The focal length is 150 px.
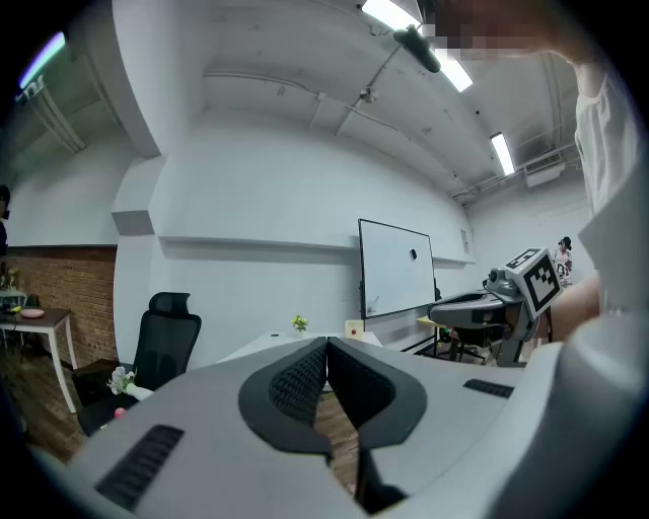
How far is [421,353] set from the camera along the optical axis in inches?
70.20

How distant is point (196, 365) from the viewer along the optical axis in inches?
34.95

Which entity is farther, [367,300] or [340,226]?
[340,226]

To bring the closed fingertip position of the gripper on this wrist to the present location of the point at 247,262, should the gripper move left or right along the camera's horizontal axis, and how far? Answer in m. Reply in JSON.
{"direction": "left", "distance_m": 0.648}

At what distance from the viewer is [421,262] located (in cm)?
167.5

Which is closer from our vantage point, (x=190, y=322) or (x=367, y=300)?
(x=190, y=322)

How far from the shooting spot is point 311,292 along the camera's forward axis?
1.40 metres

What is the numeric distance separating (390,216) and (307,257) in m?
1.21

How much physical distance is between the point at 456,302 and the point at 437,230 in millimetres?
2862

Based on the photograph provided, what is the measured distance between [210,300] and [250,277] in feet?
1.26

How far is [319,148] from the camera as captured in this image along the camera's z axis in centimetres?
157.9

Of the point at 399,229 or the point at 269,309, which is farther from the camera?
the point at 399,229

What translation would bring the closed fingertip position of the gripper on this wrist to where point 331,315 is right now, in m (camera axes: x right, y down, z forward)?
(0.064, 0.482, 1.328)

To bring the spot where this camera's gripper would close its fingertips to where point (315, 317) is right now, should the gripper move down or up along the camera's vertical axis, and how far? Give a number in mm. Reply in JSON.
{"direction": "down", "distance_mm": 480}

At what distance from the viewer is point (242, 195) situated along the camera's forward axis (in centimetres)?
114.0

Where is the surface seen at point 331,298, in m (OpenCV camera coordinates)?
(0.072, 0.370, 1.468)

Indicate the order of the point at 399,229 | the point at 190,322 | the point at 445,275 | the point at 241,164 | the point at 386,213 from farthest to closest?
the point at 445,275
the point at 386,213
the point at 399,229
the point at 241,164
the point at 190,322

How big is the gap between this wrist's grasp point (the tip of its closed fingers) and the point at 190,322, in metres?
1.09

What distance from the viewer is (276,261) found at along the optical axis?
4.319ft

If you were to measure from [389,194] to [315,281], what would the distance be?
1.57 meters

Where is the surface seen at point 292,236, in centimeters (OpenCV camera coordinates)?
(-26.0, -20.3, 125.4)

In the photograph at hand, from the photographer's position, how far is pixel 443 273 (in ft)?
7.62

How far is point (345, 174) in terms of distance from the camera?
164.6 centimetres

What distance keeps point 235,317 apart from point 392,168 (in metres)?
2.84

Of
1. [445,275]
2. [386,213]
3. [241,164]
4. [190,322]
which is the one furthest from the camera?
[445,275]

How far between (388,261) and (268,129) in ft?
6.39

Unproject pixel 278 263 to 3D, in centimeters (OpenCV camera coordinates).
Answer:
(-40.1, 2.0, 132.1)
